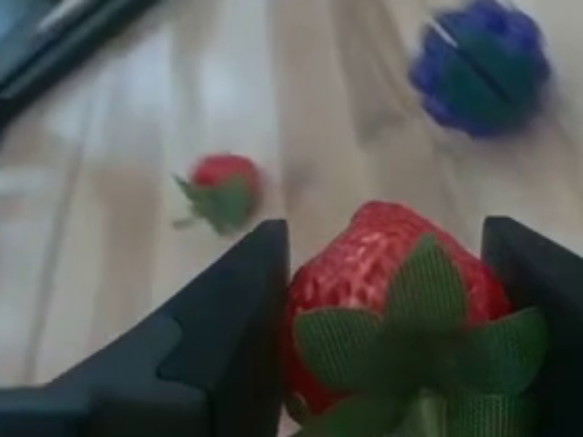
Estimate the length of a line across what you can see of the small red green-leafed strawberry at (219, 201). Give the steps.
Actual size ≈ 3.8 cm
Edge pixels: (219, 153), (219, 233)
Size in pixels = 233 - 153 = 80 px
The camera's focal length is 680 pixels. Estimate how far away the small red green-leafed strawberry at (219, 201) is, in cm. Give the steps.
Distance from the camera = focal length × actual size / size in pixels = 680 × 3.8 / 80 = 32.3 cm
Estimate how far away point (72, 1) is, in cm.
67.3
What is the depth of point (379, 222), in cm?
9.7
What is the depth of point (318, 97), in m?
0.345
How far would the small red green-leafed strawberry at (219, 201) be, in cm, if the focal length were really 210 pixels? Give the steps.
Distance from the camera = focal length × actual size / size in pixels = 210 × 3.8 / 80 = 10.0 cm
